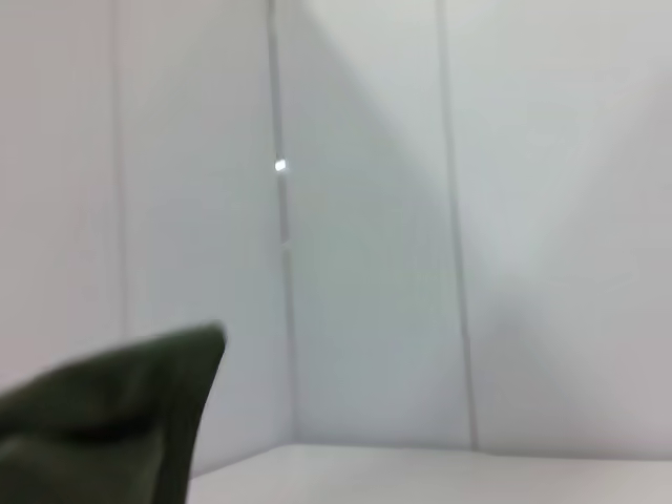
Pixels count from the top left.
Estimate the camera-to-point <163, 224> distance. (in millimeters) 1075
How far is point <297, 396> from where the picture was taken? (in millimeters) 1284
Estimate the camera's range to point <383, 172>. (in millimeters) 1171
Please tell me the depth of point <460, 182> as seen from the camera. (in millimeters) 1079
